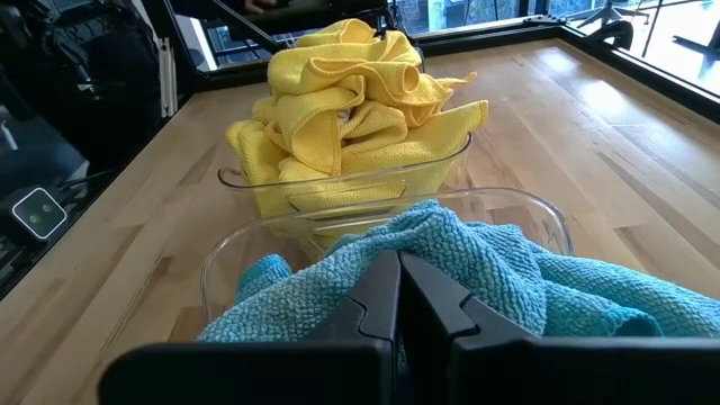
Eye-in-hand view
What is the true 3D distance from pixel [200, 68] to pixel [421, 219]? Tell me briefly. The 3D distance between pixel [200, 68] and pixel [421, 219] comes to 77.5 cm.
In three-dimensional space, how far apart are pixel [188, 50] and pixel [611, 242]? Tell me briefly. From pixel [188, 50] to pixel [611, 242] it is 75.7 cm.
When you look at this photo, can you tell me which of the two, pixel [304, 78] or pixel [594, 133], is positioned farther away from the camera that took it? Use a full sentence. In terms of distance to the camera, between pixel [304, 78] and pixel [594, 133] the larger belongs to pixel [594, 133].
